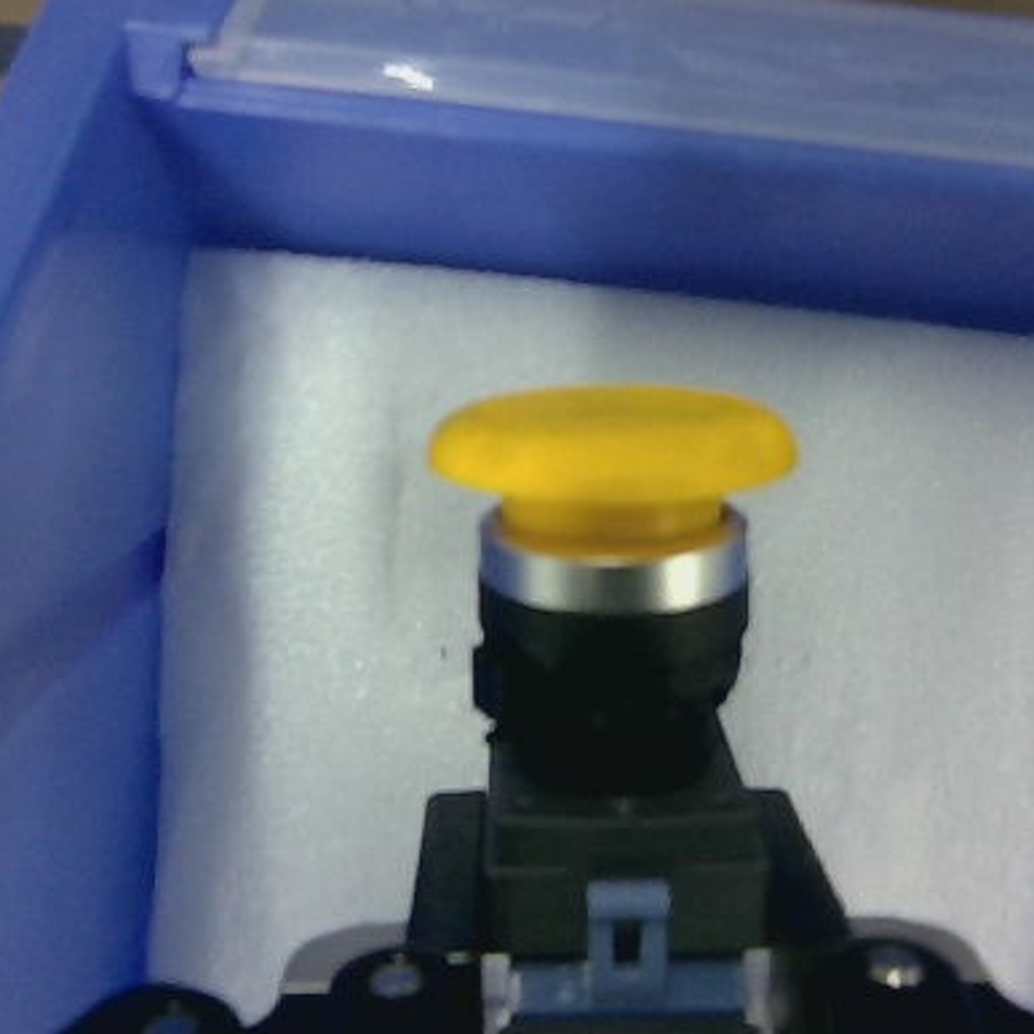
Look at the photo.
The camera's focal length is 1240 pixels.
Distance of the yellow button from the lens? approx. 0.125 m
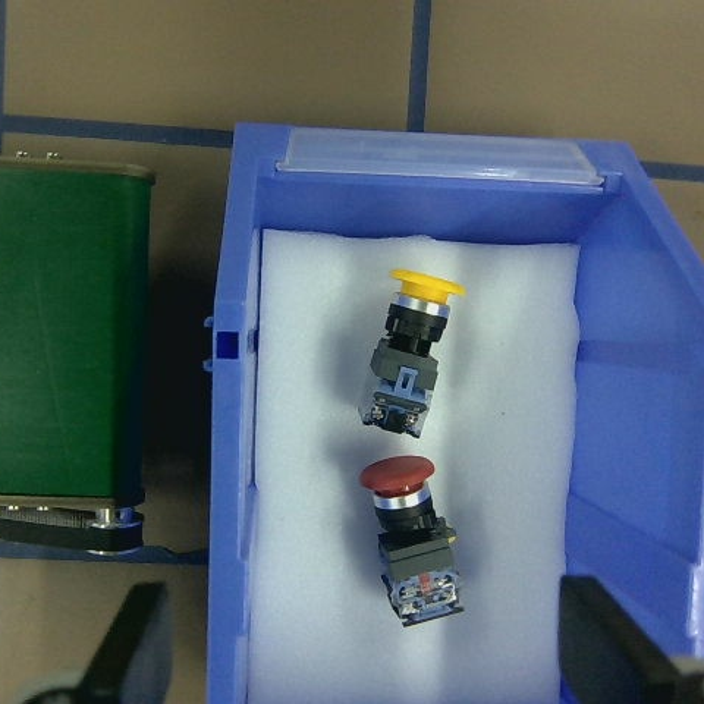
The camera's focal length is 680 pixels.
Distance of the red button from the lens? approx. 0.338 m
